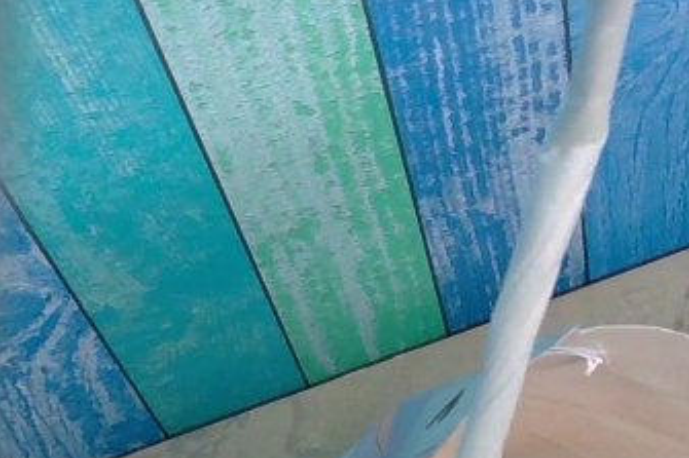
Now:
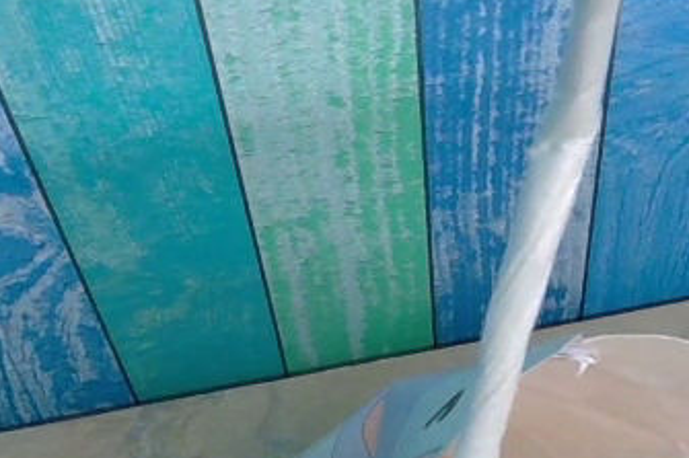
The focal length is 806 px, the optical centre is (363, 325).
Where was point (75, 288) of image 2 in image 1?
[87, 334]
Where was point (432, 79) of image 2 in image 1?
[394, 71]
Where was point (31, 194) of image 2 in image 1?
[30, 249]
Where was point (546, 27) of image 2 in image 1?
[495, 1]
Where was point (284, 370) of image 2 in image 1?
[304, 382]
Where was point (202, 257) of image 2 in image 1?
[204, 284]
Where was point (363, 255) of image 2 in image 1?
[359, 256]
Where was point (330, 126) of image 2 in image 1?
[302, 135]
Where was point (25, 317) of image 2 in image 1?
[45, 370]
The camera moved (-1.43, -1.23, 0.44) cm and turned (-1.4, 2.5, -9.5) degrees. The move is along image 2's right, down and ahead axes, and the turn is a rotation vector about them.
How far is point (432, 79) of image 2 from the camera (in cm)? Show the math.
In image 1: (394, 71)
Lens distortion: small
Without the rotation = (394, 71) rotated by (1.4, -2.5, 9.5) degrees = (402, 56)
Disparity in x = 402 - 432 = -30 px
Pixels from centre = 402 - 363 = 39 px
Depth = (focal length * move right - pixels from centre * move ahead) / disparity = (806 * (-1.43) - 39 * 0.44) / (-30) = (-1152.58 - 17.16) / (-30) = -1169.74 / (-30) = 39.0 cm
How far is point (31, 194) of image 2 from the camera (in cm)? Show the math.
In image 1: (30, 249)
Lens distortion: small
Without the rotation = (30, 249) rotated by (1.4, -2.5, 9.5) degrees = (6, 169)
Disparity in x = 6 - 31 = -25 px
Pixels from centre = 6 - 363 = -357 px
Depth = (focal length * move right - pixels from centre * move ahead) / disparity = (806 * (-1.43) - (-357) * 0.44) / (-25) = (-1152.58 - (-157.08)) / (-25) = -995.5 / (-25) = 39.8 cm
